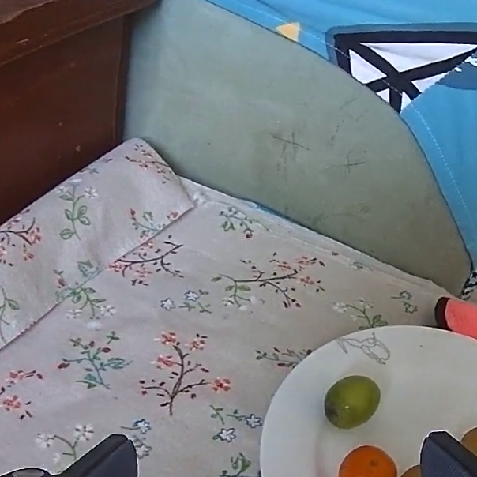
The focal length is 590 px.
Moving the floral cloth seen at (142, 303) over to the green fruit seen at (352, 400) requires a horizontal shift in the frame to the right.
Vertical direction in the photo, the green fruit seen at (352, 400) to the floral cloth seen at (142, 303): up.
